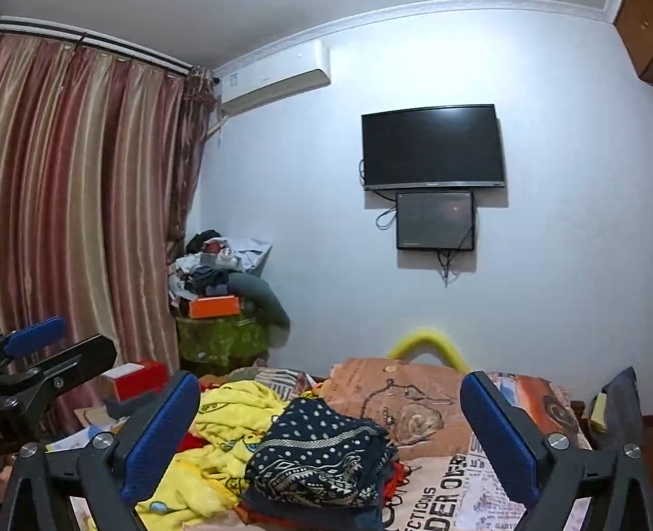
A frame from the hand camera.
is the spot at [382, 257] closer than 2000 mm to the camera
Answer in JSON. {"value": true}
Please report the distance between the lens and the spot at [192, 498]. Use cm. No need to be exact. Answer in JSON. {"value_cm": 39}
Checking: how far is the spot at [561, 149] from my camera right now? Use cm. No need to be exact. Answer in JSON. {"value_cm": 112}
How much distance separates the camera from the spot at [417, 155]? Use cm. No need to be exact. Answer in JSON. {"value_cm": 141}
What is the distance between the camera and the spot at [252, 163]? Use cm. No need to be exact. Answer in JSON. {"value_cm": 198}
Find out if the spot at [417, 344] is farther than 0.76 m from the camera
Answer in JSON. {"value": true}
